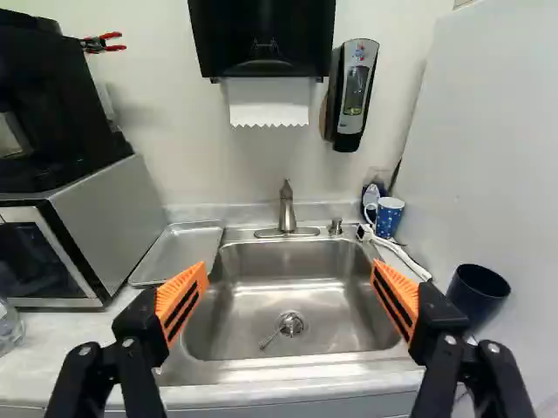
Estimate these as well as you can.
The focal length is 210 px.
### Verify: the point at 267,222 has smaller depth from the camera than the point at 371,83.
no

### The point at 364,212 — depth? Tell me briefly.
The camera sees the point at 364,212 at a depth of 0.826 m.

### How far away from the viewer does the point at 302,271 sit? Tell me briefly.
The point at 302,271 appears at a camera distance of 0.849 m.

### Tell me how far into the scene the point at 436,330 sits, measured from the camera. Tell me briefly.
Measured from the camera, the point at 436,330 is 0.109 m away.

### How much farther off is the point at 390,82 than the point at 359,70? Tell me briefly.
The point at 390,82 sits deeper in the scene than the point at 359,70, by 0.086 m.

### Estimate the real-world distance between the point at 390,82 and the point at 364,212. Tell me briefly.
The real-world distance between the point at 390,82 and the point at 364,212 is approximately 0.447 m.

